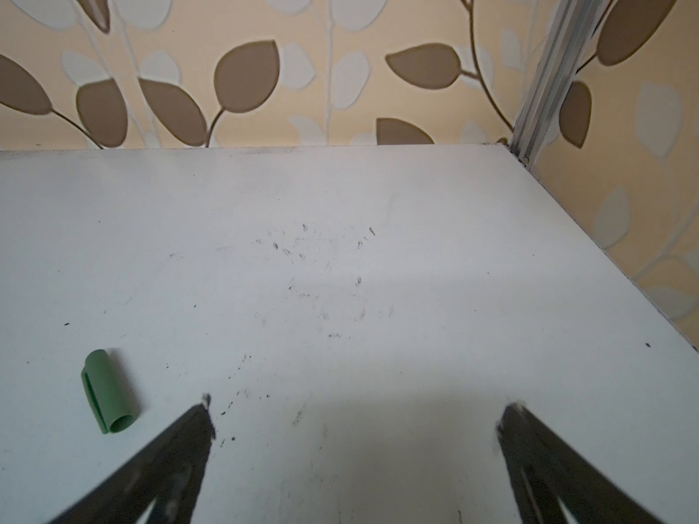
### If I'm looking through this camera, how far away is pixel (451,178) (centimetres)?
about 37.9 cm

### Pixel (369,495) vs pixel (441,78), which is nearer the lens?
pixel (369,495)

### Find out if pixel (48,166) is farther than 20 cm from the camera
yes

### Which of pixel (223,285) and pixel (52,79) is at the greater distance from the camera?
pixel (52,79)

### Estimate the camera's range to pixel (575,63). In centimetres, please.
about 38.4 cm

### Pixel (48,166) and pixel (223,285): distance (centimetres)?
about 35.9 cm

